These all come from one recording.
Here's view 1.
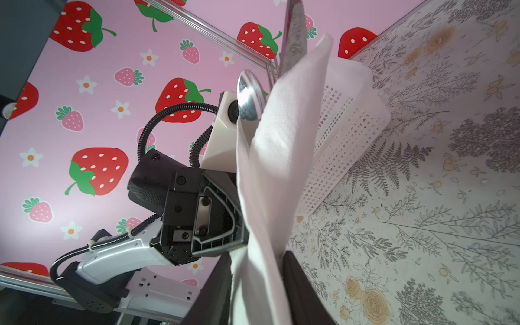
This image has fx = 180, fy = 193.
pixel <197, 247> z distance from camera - 14 cm.
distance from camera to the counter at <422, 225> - 24 cm.
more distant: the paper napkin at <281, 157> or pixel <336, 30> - Pixel <336, 30>.
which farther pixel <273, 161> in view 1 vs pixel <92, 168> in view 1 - Pixel <92, 168> in view 1.
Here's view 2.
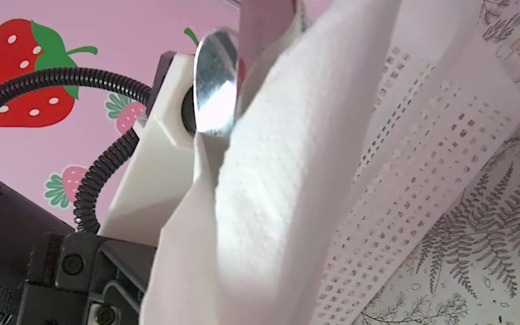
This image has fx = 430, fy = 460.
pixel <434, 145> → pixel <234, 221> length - 29 cm.
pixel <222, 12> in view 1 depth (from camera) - 67 cm.
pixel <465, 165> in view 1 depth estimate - 22 cm.
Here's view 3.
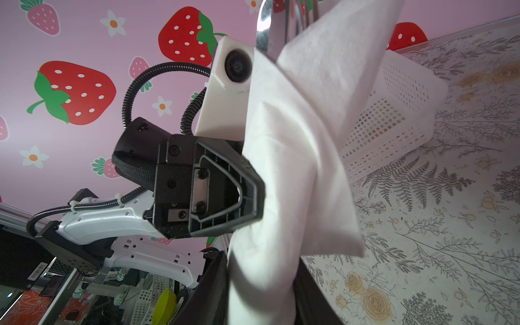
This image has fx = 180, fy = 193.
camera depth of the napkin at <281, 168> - 7 cm.
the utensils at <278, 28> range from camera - 8 cm.
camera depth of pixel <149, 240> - 40 cm.
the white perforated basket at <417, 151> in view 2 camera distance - 34 cm.
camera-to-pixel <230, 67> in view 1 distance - 78 cm.
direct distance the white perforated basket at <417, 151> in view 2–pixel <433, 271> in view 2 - 10 cm.
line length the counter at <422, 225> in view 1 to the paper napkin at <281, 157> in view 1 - 26 cm.
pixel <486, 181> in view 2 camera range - 37 cm.
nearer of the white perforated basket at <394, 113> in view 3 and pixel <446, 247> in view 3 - Pixel <446, 247> in view 3.
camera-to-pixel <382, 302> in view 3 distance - 28 cm.
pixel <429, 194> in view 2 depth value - 37 cm.
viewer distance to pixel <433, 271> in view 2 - 38 cm.
